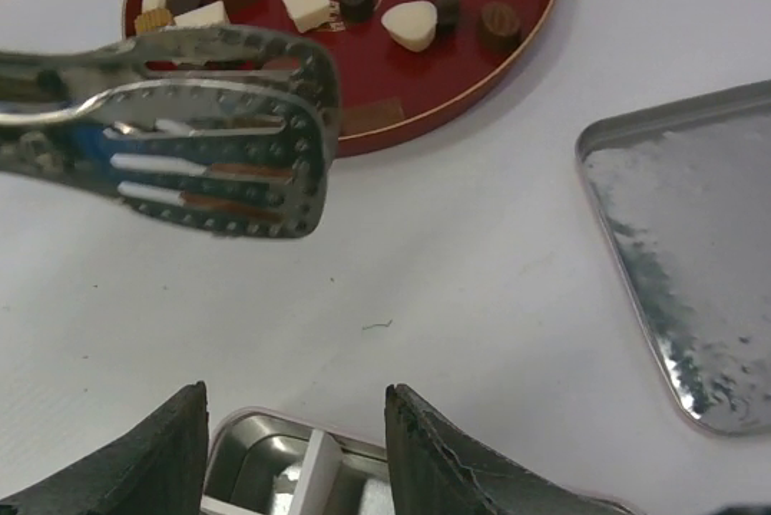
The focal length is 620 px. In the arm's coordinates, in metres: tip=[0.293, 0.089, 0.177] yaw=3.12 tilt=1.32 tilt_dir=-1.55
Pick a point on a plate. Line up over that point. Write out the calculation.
Plate: at (442, 76)
Spot straight below the gripper: (356, 501)
Offset right in the picture ≈ 0.065 m
Offset up in the picture ≈ 0.258 m
Picture right, in the arm's axes = (cos(yaw), sin(yaw)) = (cos(3.12), sin(3.12)) = (-1.000, 0.022)
Picture up, in the arm's axes = (-sin(yaw), cos(yaw)) = (-0.022, -1.000)
Move = offset right × picture right + offset up × picture up = 0.065 × (-1.000, 0.022) + 0.258 × (-0.022, -1.000) = (-0.071, -0.257) m
Goal = tip + move = (0.293, 0.089) + (-0.071, -0.257) = (0.222, -0.168) m
Distance to move = √((-0.071)² + (-0.257)²) = 0.267 m
Already lined up (within 0.02 m)? 0.267 ≥ 0.02, so no
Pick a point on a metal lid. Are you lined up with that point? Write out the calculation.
Metal lid: at (755, 253)
Spot straight below the gripper: (356, 501)
Offset right in the picture ≈ 0.208 m
Offset up in the picture ≈ 0.116 m
Picture right, in the arm's axes = (cos(yaw), sin(yaw)) = (cos(3.12), sin(3.12)) = (-1.000, 0.022)
Picture up, in the arm's axes = (-sin(yaw), cos(yaw)) = (-0.022, -1.000)
Move = offset right × picture right + offset up × picture up = 0.208 × (-1.000, 0.022) + 0.116 × (-0.022, -1.000) = (-0.211, -0.111) m
Goal = tip + move = (0.293, 0.089) + (-0.211, -0.111) = (0.082, -0.022) m
Distance to move = √((-0.211)² + (-0.111)²) = 0.238 m
Lined up (within 0.02 m)? 0.238 ≥ 0.02, so no
